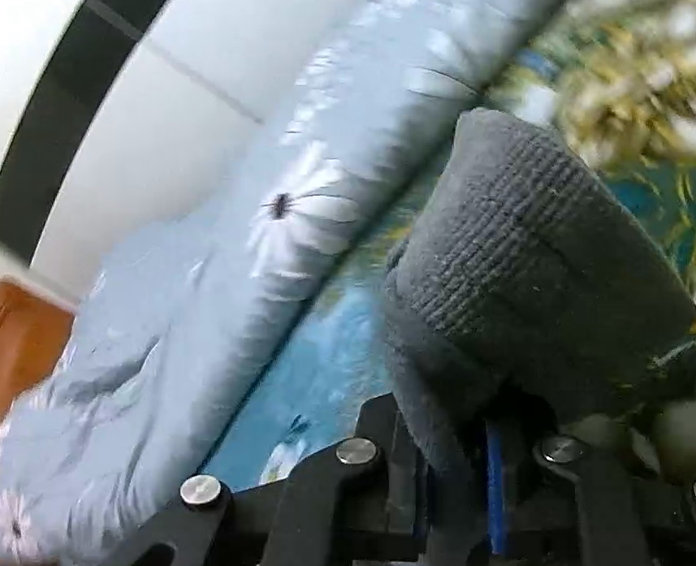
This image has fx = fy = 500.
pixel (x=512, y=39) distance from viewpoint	44.8cm
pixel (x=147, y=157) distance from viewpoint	168.1cm
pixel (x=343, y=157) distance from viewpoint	54.4cm
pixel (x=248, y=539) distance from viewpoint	7.2cm
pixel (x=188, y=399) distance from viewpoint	69.1cm
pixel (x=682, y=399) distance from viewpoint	19.4cm
